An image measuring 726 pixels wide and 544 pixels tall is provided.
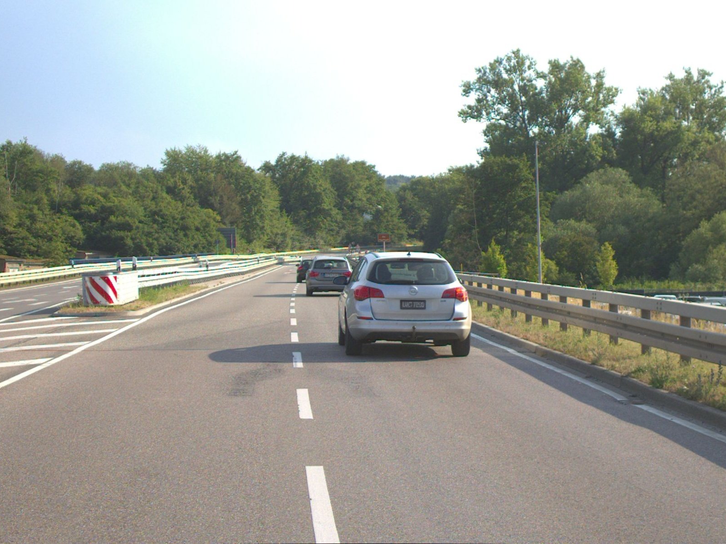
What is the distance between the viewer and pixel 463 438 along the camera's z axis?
502 inches

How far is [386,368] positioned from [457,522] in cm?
1134

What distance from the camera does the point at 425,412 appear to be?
580 inches

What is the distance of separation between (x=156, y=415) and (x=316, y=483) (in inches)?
172

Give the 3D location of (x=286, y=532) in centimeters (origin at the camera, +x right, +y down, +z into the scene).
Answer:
(-41, 139, 837)

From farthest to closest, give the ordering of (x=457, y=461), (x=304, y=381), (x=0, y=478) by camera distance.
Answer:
1. (x=304, y=381)
2. (x=457, y=461)
3. (x=0, y=478)

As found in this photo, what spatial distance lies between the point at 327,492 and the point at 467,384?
26.8 feet

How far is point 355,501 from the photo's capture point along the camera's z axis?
372 inches

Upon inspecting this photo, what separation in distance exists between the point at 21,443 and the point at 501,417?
456cm

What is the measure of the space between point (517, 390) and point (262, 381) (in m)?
2.98

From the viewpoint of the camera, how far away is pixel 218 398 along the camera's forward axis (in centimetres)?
1598

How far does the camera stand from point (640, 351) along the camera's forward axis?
2074 centimetres

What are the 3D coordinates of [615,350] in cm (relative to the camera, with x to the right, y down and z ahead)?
(337, 104, 2073)

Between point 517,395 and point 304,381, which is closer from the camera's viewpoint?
point 517,395

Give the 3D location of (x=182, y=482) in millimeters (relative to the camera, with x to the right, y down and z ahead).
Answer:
(-1196, 1384, 10276)

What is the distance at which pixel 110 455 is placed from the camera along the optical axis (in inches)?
454

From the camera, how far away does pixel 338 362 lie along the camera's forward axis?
2111 cm

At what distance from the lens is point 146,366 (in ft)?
66.1

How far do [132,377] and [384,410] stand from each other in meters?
4.58

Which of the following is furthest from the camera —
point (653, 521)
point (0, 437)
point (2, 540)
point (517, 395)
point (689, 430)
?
point (517, 395)

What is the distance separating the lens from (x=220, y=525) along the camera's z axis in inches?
342

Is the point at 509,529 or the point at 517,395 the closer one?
the point at 509,529

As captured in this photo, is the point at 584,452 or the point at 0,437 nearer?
the point at 584,452
